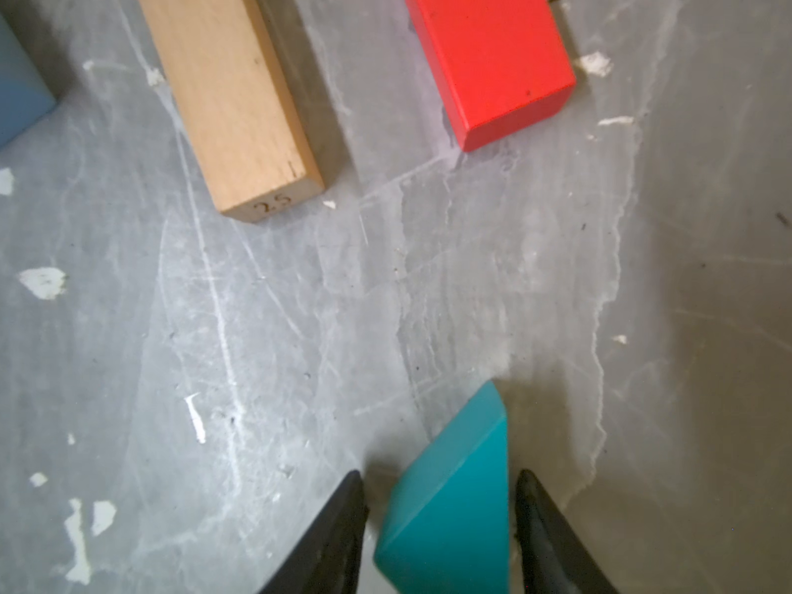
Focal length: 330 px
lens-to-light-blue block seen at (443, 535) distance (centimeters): 8
